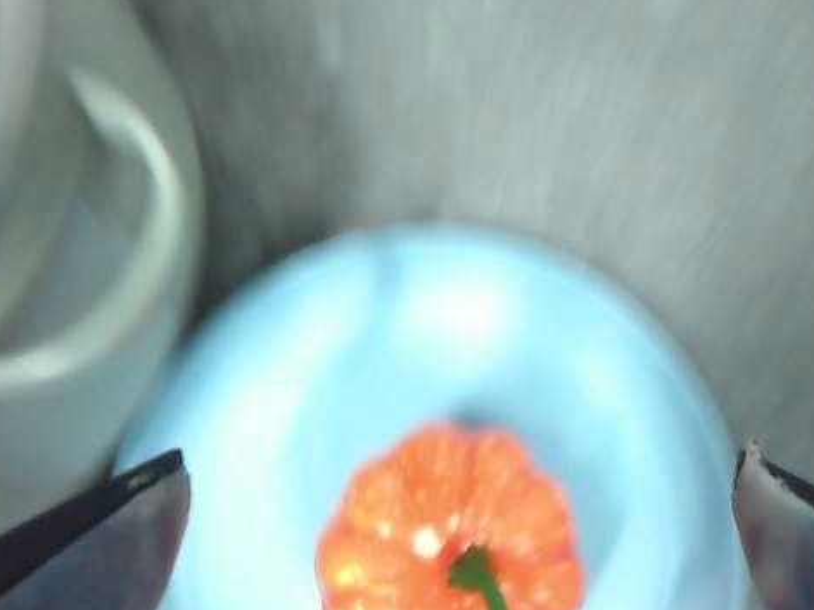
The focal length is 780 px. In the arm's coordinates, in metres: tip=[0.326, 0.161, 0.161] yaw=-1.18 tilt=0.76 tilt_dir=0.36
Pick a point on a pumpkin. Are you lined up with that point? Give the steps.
Pumpkin: at (451, 572)
Where the gripper would land if lowered straight down: (452, 532)
Offset right in the picture ≈ 0.000 m
Offset up in the picture ≈ -0.010 m
Picture right, in the arm's axes = (cos(yaw), sin(yaw)) = (cos(-1.18), sin(-1.18)) = (0.381, -0.925)
Picture up, in the arm's axes = (-sin(yaw), cos(yaw)) = (0.925, 0.381)
Move = offset right * picture right + offset up * picture up = 0.000 * (0.381, -0.925) + (-0.010) * (0.925, 0.381) = (-0.009, -0.004) m
Target = tip + move = (0.326, 0.161) + (-0.009, -0.004) = (0.317, 0.157) m
Length of the move = sqrt((-0.009)^2 + (-0.004)^2) = 0.010 m
Lined up (within 0.02 m)? 0.010 < 0.02, so yes
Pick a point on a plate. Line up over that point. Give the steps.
Plate: at (419, 332)
Where the gripper would land if lowered straight down: (452, 532)
Offset right in the picture ≈ -0.012 m
Offset up in the picture ≈ 0.078 m
Picture right, in the arm's axes = (cos(yaw), sin(yaw)) = (cos(-1.18), sin(-1.18)) = (0.381, -0.925)
Picture up, in the arm's axes = (-sin(yaw), cos(yaw)) = (0.925, 0.381)
Move = offset right * picture right + offset up * picture up = -0.012 * (0.381, -0.925) + 0.078 * (0.925, 0.381) = (0.068, 0.041) m
Target = tip + move = (0.326, 0.161) + (0.068, 0.041) = (0.394, 0.202) m
Length of the move = sqrt(0.068^2 + 0.041^2) = 0.079 m
Lined up already (within 0.02 m)? 0.079 >= 0.02, so no
